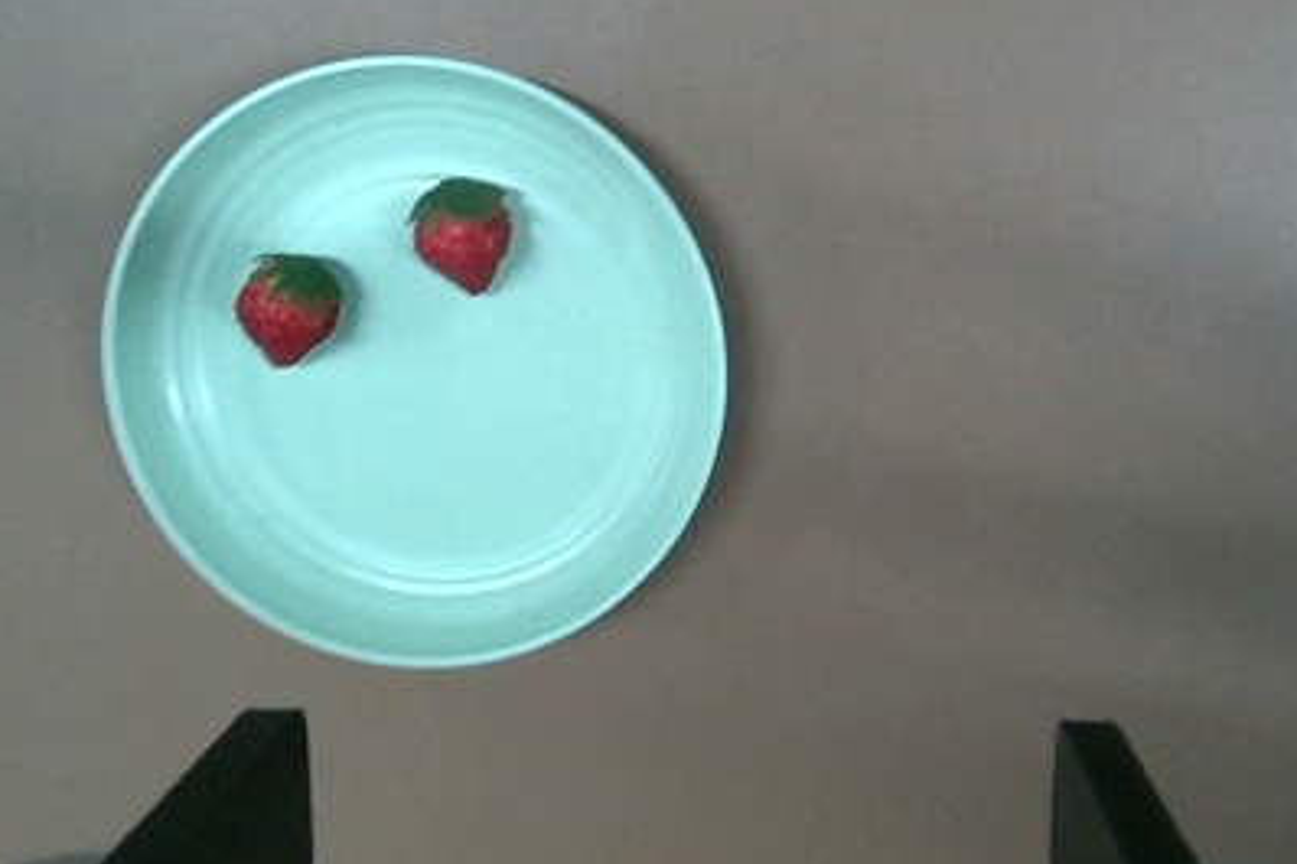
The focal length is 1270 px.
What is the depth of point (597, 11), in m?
0.404
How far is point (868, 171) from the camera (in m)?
0.412
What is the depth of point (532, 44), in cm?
40.6
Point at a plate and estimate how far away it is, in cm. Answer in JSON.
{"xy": [467, 477], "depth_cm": 42.4}
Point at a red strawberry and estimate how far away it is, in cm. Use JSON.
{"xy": [285, 308], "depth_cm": 39.3}
